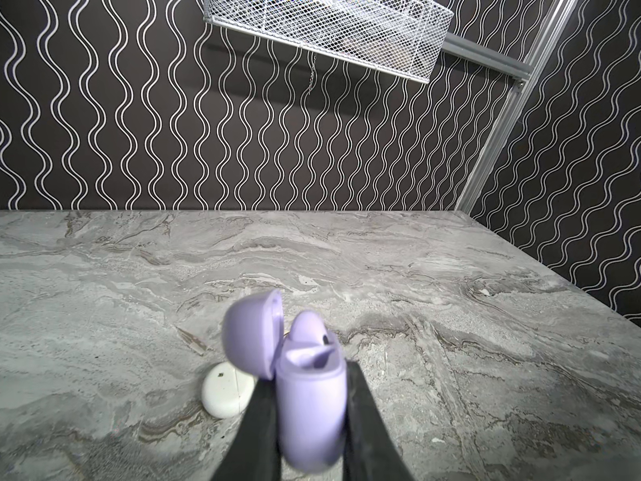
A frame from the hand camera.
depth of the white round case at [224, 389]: 26 cm
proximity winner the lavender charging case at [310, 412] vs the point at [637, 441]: The lavender charging case at [310, 412]
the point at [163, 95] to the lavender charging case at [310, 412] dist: 55 cm
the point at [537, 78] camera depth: 73 cm
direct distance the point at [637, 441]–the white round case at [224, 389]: 49 cm
